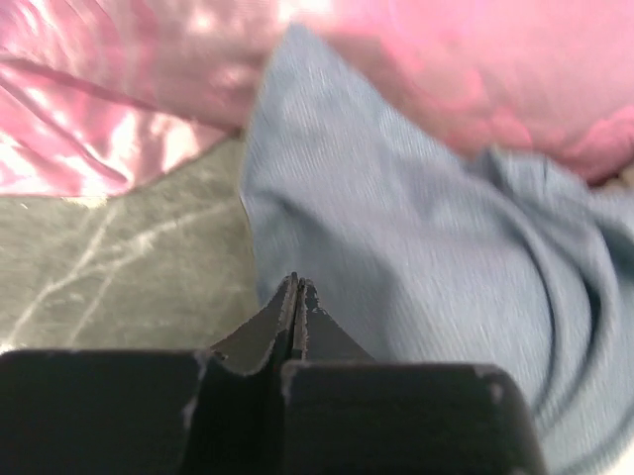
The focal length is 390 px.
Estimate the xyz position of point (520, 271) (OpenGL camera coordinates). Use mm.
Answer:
(93, -14, -175)

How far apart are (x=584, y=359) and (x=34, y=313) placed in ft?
1.007

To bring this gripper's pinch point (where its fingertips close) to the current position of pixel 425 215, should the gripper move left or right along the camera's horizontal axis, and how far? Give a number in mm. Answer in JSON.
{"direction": "right", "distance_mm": 61}

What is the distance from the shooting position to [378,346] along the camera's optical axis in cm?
15.8

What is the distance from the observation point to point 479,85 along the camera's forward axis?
0.957 feet

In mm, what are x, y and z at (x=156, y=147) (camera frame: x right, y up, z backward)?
(-115, 66, -277)

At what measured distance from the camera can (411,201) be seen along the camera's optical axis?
0.198m

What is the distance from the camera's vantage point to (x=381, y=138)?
21.7 centimetres

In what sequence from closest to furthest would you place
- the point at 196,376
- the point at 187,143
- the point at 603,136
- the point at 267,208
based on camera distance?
the point at 196,376 < the point at 267,208 < the point at 187,143 < the point at 603,136

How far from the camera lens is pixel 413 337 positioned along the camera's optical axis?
6.00 inches

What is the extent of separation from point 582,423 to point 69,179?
1.024 ft

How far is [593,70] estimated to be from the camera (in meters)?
0.321

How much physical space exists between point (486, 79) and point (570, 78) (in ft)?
0.277

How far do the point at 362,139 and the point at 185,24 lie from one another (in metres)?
0.128

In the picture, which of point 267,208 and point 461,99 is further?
point 461,99

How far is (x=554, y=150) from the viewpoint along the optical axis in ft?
1.160

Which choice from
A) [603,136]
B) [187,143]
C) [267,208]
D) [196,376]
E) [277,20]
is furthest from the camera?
[603,136]

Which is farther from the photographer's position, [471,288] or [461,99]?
[461,99]

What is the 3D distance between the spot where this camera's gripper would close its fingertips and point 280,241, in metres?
0.051

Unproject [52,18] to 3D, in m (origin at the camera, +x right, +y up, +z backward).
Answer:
(-0.144, 0.122, -0.210)

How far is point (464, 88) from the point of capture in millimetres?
290

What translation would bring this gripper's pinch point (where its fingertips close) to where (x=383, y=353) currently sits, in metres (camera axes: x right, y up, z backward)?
(0.033, -0.028, -0.007)

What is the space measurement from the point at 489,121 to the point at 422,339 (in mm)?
239

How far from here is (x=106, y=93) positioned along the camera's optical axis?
0.247m

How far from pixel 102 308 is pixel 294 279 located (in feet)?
0.605

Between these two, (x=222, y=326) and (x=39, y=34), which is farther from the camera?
(x=222, y=326)

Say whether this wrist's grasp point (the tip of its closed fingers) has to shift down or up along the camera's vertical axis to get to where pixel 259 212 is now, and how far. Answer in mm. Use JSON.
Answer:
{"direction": "up", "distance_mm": 32}
